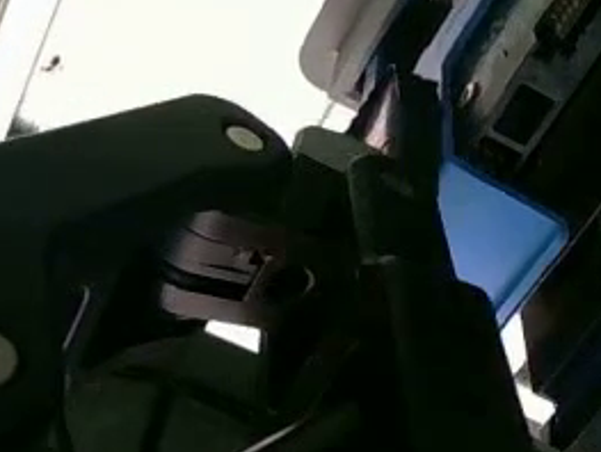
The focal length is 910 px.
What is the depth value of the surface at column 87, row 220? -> Close to 0.087 meters.
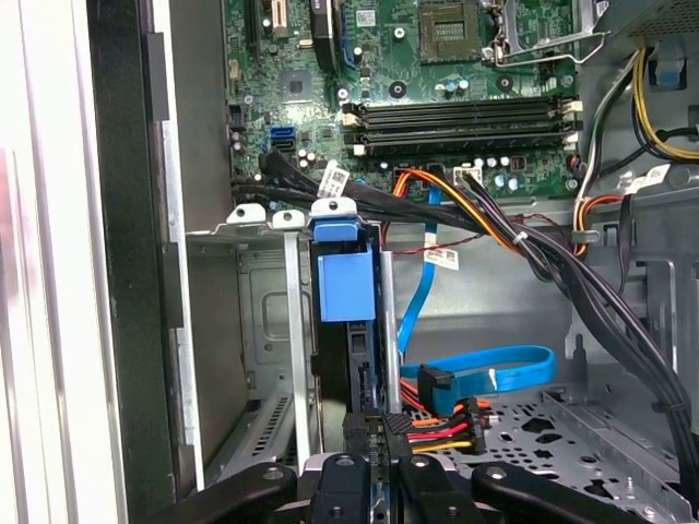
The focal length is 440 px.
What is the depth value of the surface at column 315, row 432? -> Close to 0.177 meters.
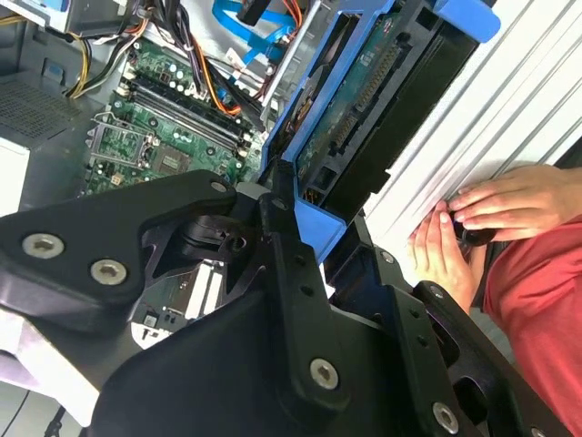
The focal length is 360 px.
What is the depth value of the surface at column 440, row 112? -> Close to 0.450 meters.
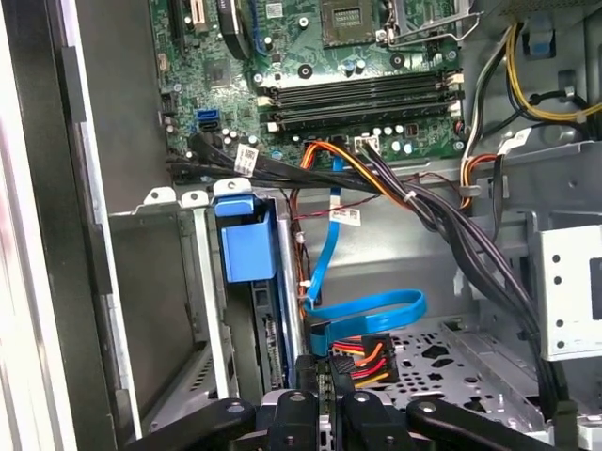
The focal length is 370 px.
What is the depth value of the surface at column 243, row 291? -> Close to 0.180 meters.
